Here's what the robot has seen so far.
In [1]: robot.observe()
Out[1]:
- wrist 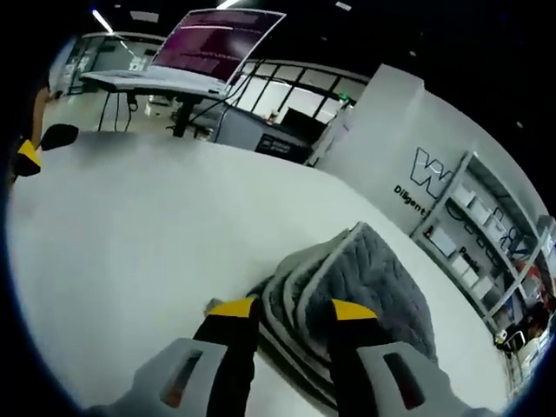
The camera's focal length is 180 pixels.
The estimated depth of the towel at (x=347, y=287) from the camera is 13.9 cm.
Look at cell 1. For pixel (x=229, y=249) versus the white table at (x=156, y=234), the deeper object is pixel (x=229, y=249).
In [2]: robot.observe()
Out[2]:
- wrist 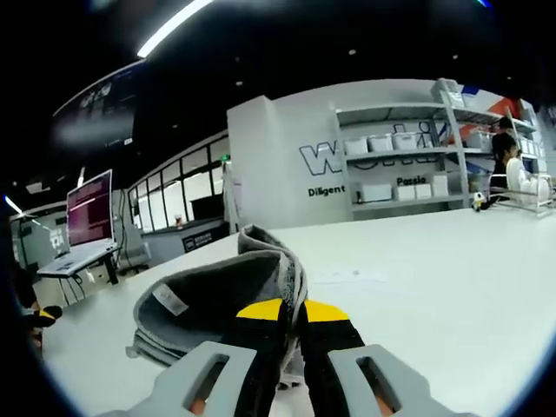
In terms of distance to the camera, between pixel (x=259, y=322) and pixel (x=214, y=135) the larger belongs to pixel (x=214, y=135).
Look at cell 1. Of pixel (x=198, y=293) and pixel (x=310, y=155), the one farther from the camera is pixel (x=310, y=155).
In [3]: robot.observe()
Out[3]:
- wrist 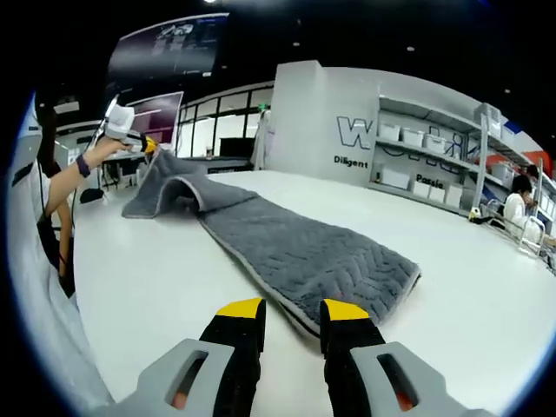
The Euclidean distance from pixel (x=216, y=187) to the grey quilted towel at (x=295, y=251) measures 23.0 cm.
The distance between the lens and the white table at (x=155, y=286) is 13.6 cm.
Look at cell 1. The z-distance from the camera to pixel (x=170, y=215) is 16.7 cm.
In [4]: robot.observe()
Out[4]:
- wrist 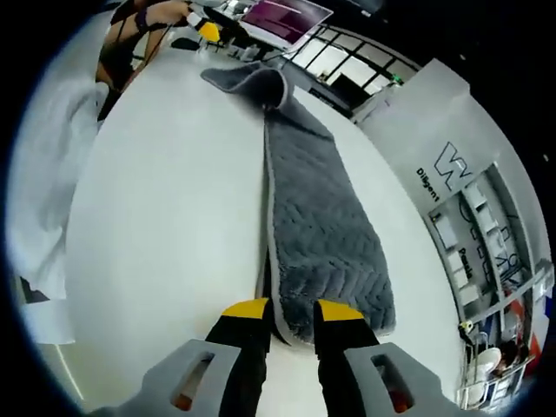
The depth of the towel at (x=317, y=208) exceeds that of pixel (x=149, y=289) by 12.2 cm.
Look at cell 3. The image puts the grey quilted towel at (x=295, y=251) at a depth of 21.3 cm.
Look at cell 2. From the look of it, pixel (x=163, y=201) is 438.3 cm from the camera.
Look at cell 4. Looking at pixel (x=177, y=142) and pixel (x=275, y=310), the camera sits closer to pixel (x=275, y=310).
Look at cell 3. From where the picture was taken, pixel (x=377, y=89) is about 162.3 cm away.
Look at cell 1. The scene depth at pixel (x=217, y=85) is 28.6 cm.
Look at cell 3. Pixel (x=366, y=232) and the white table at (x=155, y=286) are 35.2 cm apart.
